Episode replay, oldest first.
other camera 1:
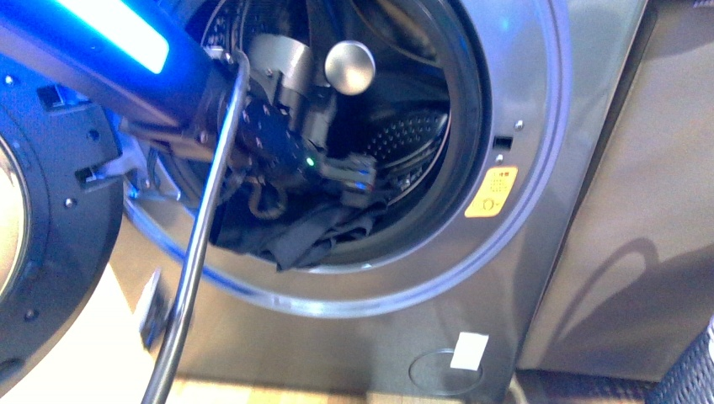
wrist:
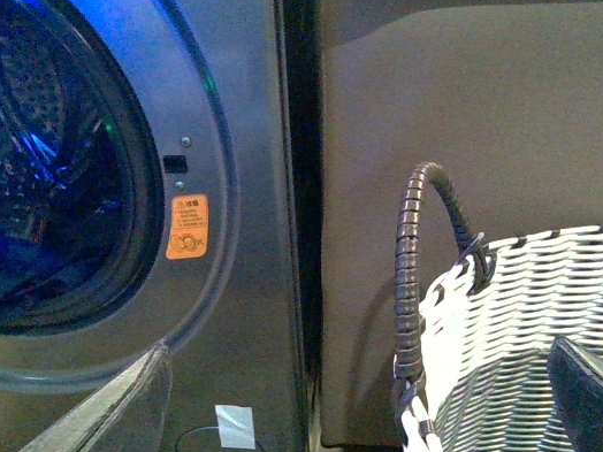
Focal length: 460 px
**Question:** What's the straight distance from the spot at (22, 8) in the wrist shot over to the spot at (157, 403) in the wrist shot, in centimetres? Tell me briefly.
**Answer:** ~33.3 cm

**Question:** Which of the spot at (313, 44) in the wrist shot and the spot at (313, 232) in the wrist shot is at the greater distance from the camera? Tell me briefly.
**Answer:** It's the spot at (313, 232) in the wrist shot.

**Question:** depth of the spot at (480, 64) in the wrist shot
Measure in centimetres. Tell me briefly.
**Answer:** Approximately 31.8 cm.

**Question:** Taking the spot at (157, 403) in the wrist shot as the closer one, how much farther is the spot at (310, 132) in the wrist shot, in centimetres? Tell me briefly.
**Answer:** Roughly 29.0 cm.

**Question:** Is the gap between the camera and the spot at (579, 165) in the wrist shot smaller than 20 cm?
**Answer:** No

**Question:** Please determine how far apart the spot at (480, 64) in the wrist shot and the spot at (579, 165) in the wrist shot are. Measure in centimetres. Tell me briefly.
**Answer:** I'd say 11.2 cm.

